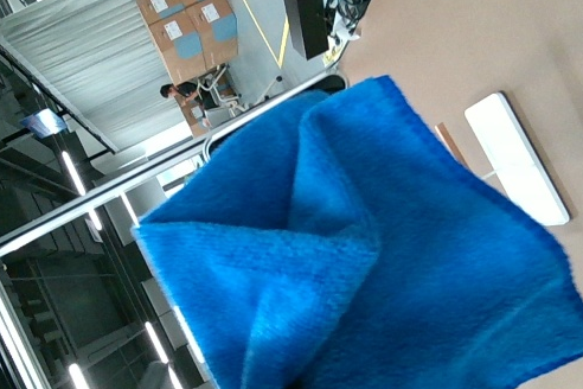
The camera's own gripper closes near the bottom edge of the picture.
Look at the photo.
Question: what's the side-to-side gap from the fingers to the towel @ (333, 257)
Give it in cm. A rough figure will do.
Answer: It's 3cm to the right.

